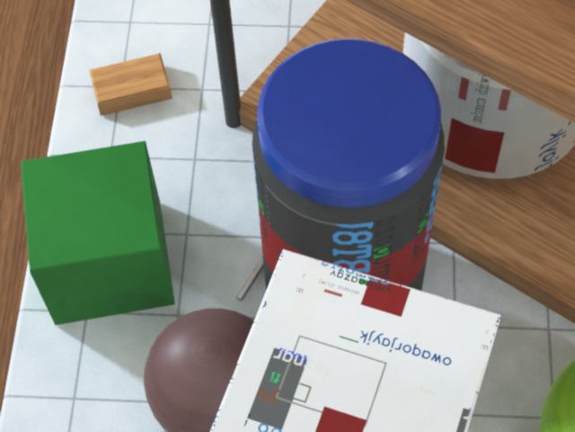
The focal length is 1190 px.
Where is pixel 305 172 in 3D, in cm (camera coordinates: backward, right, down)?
(-39.8, 0.6, -1.5)

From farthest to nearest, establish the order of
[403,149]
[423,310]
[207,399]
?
[207,399] > [403,149] > [423,310]

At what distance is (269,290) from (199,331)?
130 millimetres

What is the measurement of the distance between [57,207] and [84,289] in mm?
37

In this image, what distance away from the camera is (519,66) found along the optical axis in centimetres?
41.1

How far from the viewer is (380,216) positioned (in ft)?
1.349

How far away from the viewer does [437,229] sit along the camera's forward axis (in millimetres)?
535

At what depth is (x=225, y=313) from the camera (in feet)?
1.559

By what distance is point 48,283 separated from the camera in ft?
1.616

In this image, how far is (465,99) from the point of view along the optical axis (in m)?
0.493

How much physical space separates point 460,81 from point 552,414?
0.137 metres

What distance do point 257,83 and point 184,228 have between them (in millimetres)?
81

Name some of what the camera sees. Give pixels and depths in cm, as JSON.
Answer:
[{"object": "jar", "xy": [349, 160], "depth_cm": 40.0}, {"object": "block", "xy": [130, 84], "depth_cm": 57.7}]

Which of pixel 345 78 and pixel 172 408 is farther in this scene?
pixel 172 408

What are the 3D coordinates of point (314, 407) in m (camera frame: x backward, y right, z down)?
(-0.322, 0.007, 0.052)

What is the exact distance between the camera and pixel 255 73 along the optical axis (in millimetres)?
593

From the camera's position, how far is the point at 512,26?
1.377 feet

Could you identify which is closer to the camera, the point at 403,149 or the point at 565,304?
the point at 403,149
